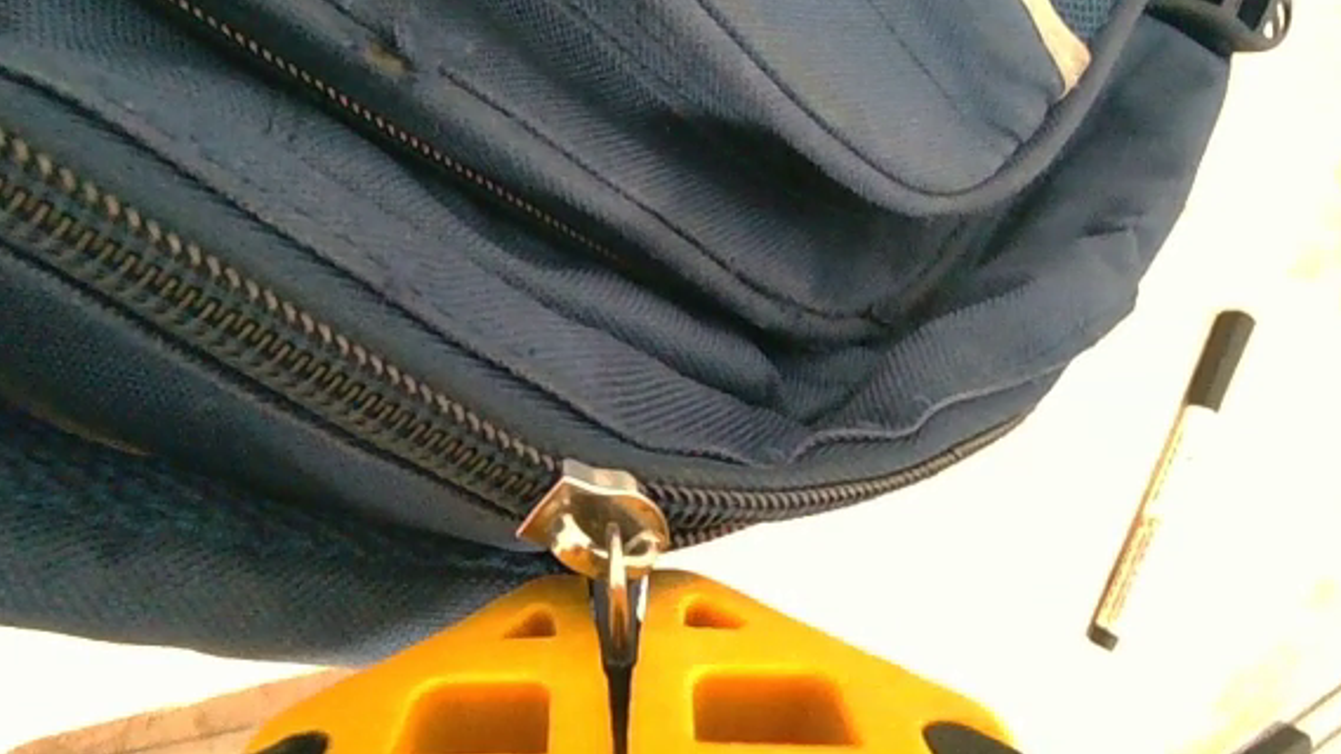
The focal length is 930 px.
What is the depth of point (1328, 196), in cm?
39.2
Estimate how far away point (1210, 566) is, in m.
0.392
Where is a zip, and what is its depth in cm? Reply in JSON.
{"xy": [326, 364], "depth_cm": 9.1}
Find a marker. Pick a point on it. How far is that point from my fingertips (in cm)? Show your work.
Where the fingertips would meet: at (628, 629), depth: about 9.3 cm
Marker: at (1233, 328), depth: about 36.4 cm
Forward = object depth - fingertip depth = 36.4 - 9.3 = 27.1 cm
Right of the fingertips: about 24.6 cm
Down from the fingertips: about -1.8 cm
Straight-line distance = sqrt(forward^2 + right^2 + down^2) = sqrt(27.1^2 + 24.6^2 + (-1.8)^2) = 36.6 cm
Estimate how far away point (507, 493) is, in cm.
9.7
